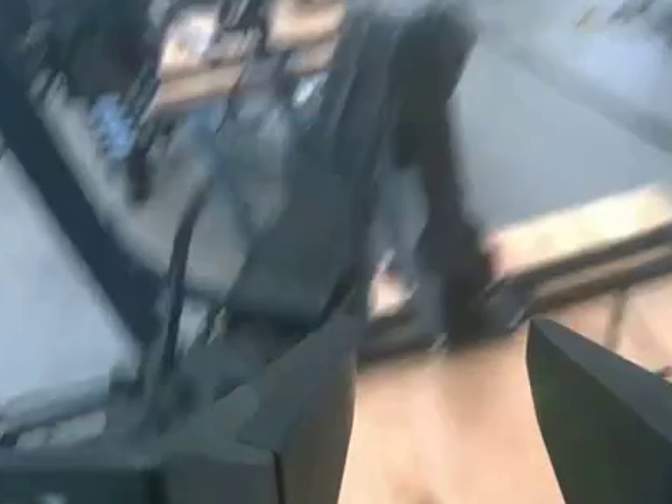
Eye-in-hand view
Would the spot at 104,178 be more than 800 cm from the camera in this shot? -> Nope.
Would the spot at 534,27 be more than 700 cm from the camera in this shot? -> Nope.
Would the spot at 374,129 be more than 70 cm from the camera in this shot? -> Nope.
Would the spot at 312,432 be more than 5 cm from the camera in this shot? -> Yep.
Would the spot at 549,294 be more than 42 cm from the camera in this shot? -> Yep.
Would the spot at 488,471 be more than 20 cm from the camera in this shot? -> Yep.
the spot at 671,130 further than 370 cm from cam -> Nope.
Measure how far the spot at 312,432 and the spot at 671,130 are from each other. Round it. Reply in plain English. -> Around 293 cm.
